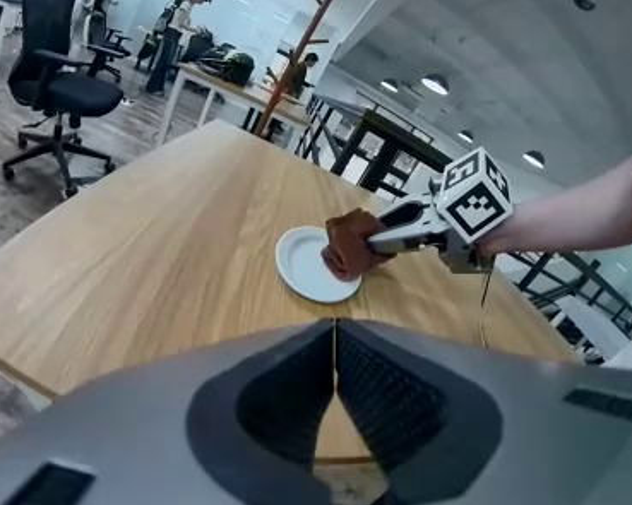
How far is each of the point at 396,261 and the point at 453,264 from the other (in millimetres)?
182

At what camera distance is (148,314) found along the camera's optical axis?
0.201 m

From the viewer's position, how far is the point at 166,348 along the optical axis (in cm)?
19.0

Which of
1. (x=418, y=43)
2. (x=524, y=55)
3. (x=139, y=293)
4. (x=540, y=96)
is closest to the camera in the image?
(x=139, y=293)

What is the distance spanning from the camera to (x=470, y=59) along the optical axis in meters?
3.258

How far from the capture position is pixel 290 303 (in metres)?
0.297

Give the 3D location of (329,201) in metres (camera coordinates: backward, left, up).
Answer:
(-0.614, -0.033, 0.123)

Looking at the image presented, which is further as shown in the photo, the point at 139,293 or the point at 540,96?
the point at 540,96

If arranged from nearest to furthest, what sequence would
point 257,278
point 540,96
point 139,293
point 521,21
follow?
1. point 139,293
2. point 257,278
3. point 521,21
4. point 540,96

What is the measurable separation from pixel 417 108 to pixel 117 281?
6209mm

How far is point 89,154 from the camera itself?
4.077 feet

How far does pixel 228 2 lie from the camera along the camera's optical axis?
10.371 feet

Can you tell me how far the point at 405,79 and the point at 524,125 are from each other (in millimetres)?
2979

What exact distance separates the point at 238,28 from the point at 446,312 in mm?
5327

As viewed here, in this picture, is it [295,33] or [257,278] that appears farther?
[295,33]

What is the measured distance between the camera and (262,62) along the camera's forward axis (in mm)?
3822

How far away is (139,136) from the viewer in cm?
192.2

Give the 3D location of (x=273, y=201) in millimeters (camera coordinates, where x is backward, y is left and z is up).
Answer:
(-472, 81, 94)

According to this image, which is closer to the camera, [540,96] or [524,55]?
[524,55]

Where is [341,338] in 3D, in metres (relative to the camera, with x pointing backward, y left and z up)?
(-0.111, -0.011, -0.037)

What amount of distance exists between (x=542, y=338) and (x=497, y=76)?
5035 millimetres

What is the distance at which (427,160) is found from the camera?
926 millimetres

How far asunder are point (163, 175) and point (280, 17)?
5052 millimetres
